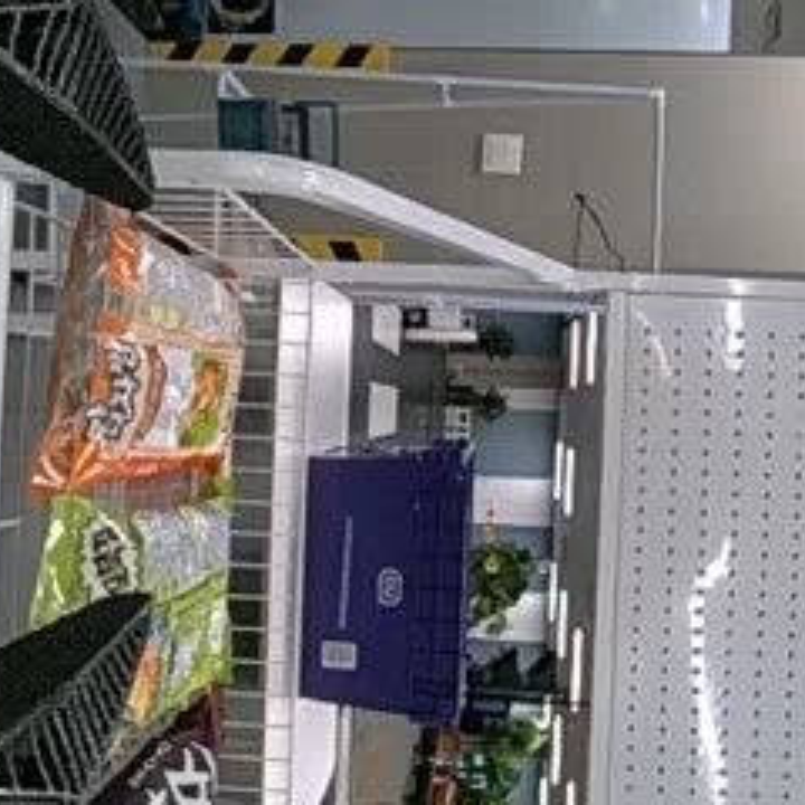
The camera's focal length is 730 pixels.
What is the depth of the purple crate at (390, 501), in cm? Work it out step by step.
Physical size: about 50.2 cm
Edge pixels: (382, 708), (391, 456)
Apparent size = sqrt((391 - 382)^2 + (708 - 456)^2) = 252 px
Depth = focal length * physical size / apparent size = 730 * 50.2 / 252 = 145.4 cm
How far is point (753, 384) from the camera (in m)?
0.58
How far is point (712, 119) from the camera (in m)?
2.24
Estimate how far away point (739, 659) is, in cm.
58.8
